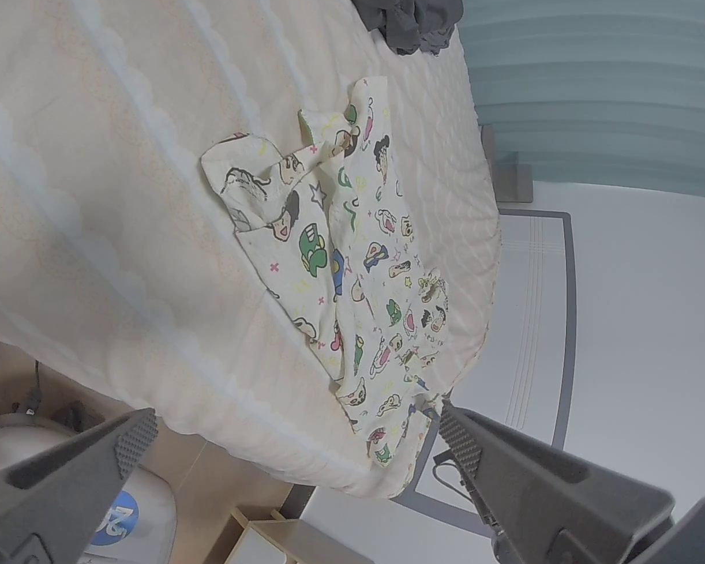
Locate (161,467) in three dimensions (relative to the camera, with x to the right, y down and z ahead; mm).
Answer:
(-449, 474, 574)

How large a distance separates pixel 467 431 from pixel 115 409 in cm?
65.5

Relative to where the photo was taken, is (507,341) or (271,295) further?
(507,341)

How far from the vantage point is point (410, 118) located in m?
0.48

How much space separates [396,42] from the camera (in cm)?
37.9

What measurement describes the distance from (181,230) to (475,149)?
1.25 meters

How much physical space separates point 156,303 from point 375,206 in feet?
0.95

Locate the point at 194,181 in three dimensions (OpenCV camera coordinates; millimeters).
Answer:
(-99, -65, 166)

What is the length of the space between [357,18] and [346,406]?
51.1cm

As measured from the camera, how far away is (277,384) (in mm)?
267

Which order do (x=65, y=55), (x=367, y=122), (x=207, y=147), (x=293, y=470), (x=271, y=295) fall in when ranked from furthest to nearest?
(x=293, y=470)
(x=367, y=122)
(x=271, y=295)
(x=207, y=147)
(x=65, y=55)

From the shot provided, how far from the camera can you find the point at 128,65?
11.4 cm

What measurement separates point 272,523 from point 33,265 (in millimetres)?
1093

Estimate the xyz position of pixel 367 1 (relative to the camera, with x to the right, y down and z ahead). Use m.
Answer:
(0.036, -0.358, 0.296)

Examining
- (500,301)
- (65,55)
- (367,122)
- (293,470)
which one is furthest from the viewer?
(500,301)

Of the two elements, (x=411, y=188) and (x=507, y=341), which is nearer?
(x=411, y=188)

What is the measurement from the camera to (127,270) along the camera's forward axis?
13.7 cm

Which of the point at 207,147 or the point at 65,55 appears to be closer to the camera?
the point at 65,55

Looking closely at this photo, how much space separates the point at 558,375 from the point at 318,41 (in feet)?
4.03

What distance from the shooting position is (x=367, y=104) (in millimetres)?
303

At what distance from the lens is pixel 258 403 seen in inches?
9.96

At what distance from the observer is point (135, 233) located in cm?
13.8

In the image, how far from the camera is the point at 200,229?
17.5 cm
